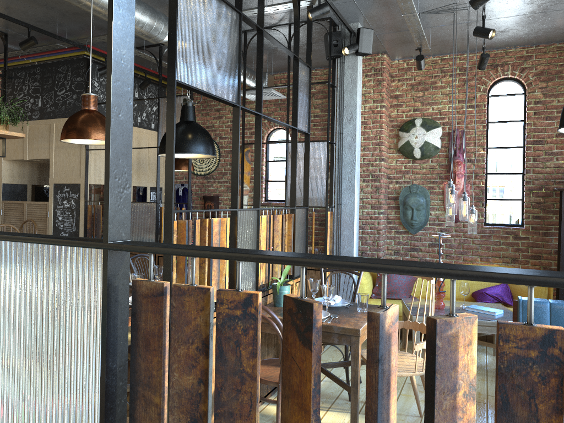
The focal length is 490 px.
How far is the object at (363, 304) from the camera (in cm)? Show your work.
Opposite edges: (362, 293), (362, 312)
Physical span ~ 13.5 cm
Span in pixels = 312 - 293 = 19 px
Depth = focal length * physical span / span in pixels = 490 * 13.5 / 19 = 348.2 cm
